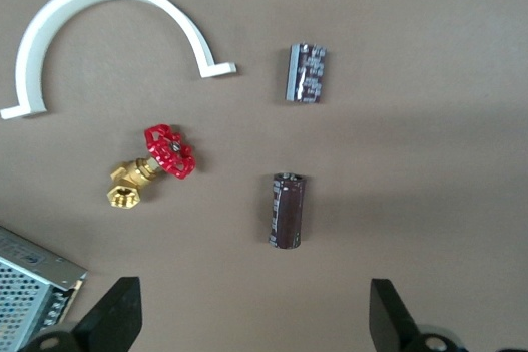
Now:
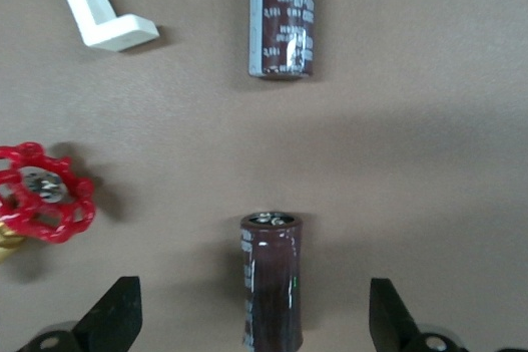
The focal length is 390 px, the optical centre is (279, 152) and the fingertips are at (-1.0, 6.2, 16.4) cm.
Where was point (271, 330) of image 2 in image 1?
[285, 234]
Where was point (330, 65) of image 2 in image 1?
[329, 95]
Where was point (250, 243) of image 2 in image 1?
[279, 187]
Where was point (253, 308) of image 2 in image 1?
[277, 222]
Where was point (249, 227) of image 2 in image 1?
[278, 179]
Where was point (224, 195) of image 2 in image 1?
[263, 161]
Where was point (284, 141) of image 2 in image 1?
[299, 135]
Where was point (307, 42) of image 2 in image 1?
[318, 86]
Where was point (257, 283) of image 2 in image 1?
[280, 209]
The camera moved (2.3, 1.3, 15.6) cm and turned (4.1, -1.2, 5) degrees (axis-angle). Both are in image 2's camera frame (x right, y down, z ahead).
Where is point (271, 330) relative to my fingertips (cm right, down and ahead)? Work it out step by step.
Same point in image 1: (285, 234)
Lens distortion: small
Without the rotation = (285, 234) rotated by (-4.1, 1.2, -5) degrees = (302, 262)
Shift in y = 262 − 330 = -68 px
Pixels from centre = 262 − 152 = 110 px
Depth = (focal length × move down − pixels from centre × move ahead) ÷ shift = (390 × 1.3 − 110 × 15.6) ÷ (-68) = (507 − 1716) ÷ (-68) = -1209 ÷ (-68) = 17.8 cm
Right of the camera = (x − centre x) × depth ÷ focal length = (271 − 279) × 17.8 ÷ 390 = -0.4 cm
Down from the camera = (y − centre y) × depth ÷ focal length = (330 − 152) × 17.8 ÷ 390 = 8.1 cm
From the fingertips = (right, down, depth) − fingertips = (-0.4, 8.1, 17.8) − (-1.0, 6.2, 16.4) = (0.6, 1.9, 1.4) cm
Between the fingers? no
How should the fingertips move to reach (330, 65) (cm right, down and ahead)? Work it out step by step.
Same point in image 1: (329, 95)
Lens distortion: small
Without the rotation = (329, 95) rotated by (-4.1, 1.2, -5) degrees = (333, 119)
Shift in y = 119 − 65 = 54 px
Pixels from centre = 119 − 152 = -33 px
Depth = (focal length × move down − pixels from centre × move ahead) ÷ shift = (390 × 1.3 − (-33) × 15.6) ÷ 54 = (507 − (-514.8)) ÷ 54 = 1021.8 ÷ 54 = 18.9 cm
Right of the camera = (x − centre x) × depth ÷ focal length = (330 − 279) × 18.9 ÷ 390 = 2.5 cm
Down from the camera = (y − centre y) × depth ÷ focal length = (65 − 152) × 18.9 ÷ 390 = -4.2 cm
From the fingertips = (right, down, depth) − fingertips = (2.5, -4.2, 18.9) − (-1.0, 6.2, 16.4) = (3.5, -10.4, 2.5) cm
Between the fingers? no
